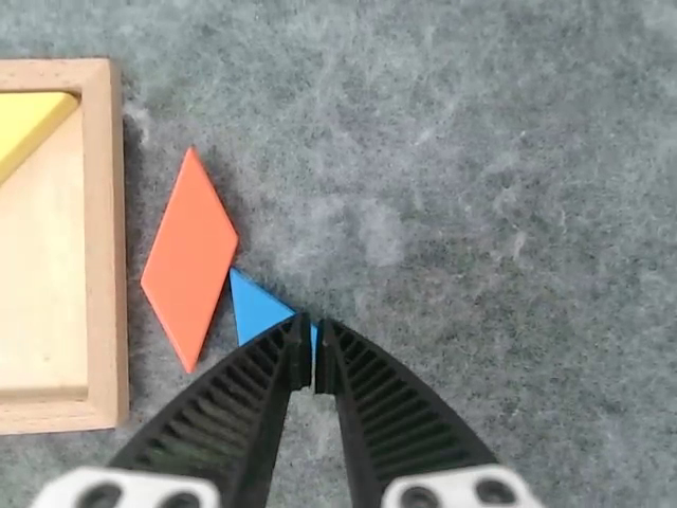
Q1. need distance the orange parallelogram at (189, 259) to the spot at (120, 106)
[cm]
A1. 5.9

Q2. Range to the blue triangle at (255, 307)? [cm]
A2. 16.2

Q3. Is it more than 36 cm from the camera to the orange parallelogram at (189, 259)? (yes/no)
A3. No.

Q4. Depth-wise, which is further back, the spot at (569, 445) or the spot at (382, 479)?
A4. spot at (569, 445)

